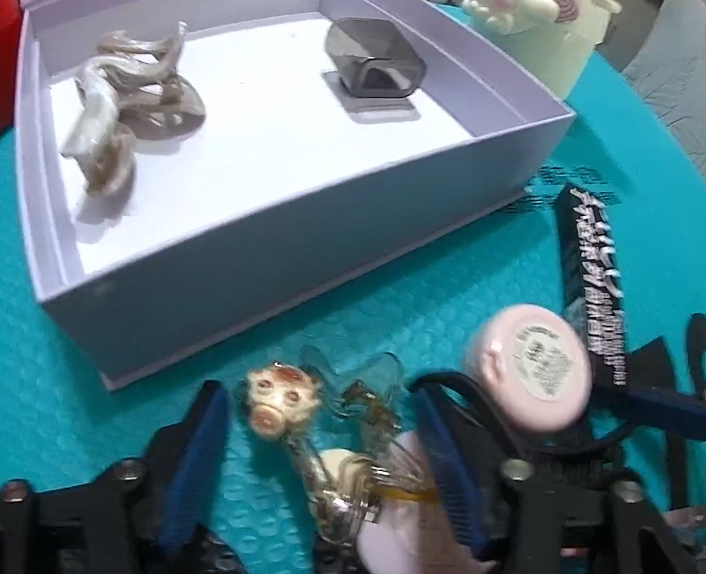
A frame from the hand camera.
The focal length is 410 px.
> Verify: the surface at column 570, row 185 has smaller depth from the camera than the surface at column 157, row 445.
no
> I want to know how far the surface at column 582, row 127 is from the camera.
27.9 cm
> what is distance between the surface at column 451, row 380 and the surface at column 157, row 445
9.3 cm
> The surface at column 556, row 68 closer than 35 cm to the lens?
yes
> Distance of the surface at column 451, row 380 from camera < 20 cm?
yes
